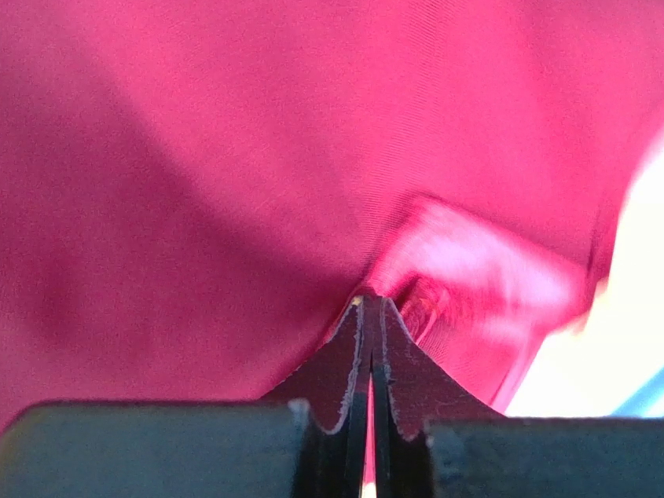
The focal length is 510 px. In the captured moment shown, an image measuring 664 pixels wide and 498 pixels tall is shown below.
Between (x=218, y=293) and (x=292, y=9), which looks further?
(x=218, y=293)

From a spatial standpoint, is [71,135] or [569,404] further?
[569,404]

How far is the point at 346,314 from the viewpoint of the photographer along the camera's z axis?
0.129 meters

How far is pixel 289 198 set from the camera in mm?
137

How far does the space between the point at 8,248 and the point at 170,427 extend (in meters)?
0.110

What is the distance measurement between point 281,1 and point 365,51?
0.93 inches

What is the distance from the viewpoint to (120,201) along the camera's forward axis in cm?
12.6

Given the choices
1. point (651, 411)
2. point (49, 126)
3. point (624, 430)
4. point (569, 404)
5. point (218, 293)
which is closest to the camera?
point (624, 430)

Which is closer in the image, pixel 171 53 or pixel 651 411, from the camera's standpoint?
pixel 171 53

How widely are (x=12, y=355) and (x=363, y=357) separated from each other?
9.2 centimetres

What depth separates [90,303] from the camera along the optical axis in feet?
0.439

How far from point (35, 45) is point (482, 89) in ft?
0.359

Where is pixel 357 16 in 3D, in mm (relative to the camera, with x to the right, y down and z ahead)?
(6, -56, 123)

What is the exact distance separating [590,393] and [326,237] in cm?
17.7

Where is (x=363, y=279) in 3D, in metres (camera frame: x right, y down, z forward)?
(0.010, 0.009, 0.155)

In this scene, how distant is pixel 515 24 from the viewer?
0.138m

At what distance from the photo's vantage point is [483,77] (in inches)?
5.59

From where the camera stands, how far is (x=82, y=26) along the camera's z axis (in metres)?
0.107

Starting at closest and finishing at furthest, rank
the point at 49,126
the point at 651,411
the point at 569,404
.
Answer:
the point at 49,126 → the point at 569,404 → the point at 651,411

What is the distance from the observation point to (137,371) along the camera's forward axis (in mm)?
145

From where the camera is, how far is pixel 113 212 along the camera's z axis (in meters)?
0.126

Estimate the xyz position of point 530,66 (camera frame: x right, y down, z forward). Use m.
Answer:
(0.059, -0.054, 0.146)
